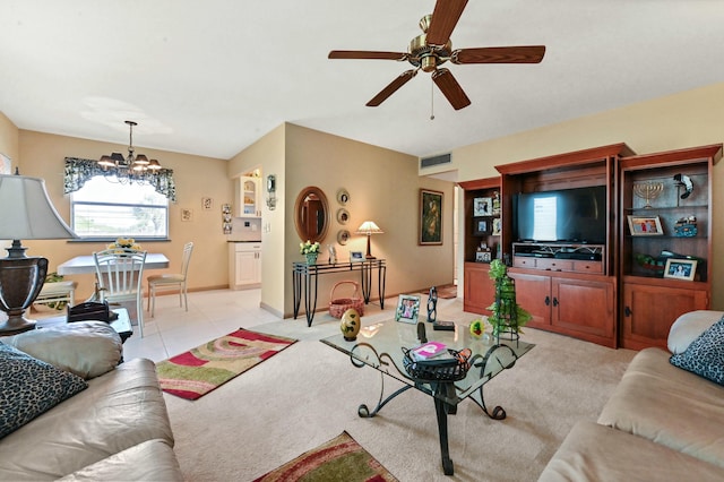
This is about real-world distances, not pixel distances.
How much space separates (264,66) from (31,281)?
217 cm

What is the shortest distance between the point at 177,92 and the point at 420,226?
13.8ft

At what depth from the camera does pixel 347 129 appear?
4281 mm

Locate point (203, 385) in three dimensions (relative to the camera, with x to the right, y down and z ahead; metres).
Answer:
(-1.19, 1.08, 2.34)

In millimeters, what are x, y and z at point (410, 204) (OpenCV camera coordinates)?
(873, -667, 5703)

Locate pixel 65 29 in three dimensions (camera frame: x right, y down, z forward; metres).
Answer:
(-2.08, -1.48, 2.20)

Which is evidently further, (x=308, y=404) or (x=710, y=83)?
(x=710, y=83)

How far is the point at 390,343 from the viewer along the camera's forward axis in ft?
6.83

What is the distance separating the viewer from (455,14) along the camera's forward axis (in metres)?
1.42

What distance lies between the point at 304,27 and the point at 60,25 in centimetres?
167

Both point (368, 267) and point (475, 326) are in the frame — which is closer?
point (475, 326)

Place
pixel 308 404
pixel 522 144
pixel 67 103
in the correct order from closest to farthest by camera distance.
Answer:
pixel 308 404 → pixel 67 103 → pixel 522 144

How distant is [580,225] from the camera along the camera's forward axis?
136 inches

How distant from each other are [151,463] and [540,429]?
193 cm

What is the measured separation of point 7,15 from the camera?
80.4 inches

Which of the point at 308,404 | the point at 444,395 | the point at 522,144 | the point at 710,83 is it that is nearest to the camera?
the point at 444,395

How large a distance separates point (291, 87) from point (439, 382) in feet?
9.37

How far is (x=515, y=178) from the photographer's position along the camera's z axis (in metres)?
4.08

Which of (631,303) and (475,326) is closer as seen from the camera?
(475,326)

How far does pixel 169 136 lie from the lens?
467 cm

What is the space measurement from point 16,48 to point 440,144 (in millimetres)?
4666

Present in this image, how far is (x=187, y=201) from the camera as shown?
5.73m

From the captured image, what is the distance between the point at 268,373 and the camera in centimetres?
255
